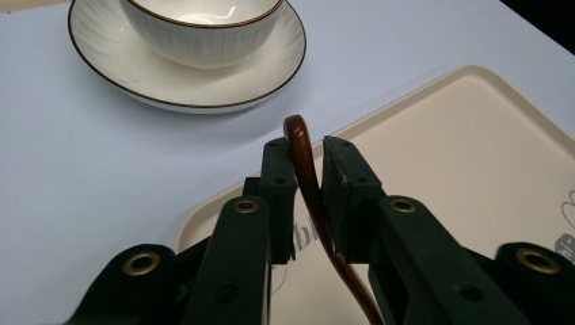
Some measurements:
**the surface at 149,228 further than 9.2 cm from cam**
Yes.

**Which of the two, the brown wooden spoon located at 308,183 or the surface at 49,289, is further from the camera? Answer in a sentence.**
Between the brown wooden spoon located at 308,183 and the surface at 49,289, the object deeper in the scene is the surface at 49,289.

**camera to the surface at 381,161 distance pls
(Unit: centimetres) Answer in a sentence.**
Seen from the camera, the surface at 381,161 lies at a depth of 24.3 cm.

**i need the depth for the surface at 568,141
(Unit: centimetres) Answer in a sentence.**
Along the camera's viewing axis, the surface at 568,141 is 29.7 cm out.

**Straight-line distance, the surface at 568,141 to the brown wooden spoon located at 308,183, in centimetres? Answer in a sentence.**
As the crow flies, the surface at 568,141 to the brown wooden spoon located at 308,183 is 34.5 cm.

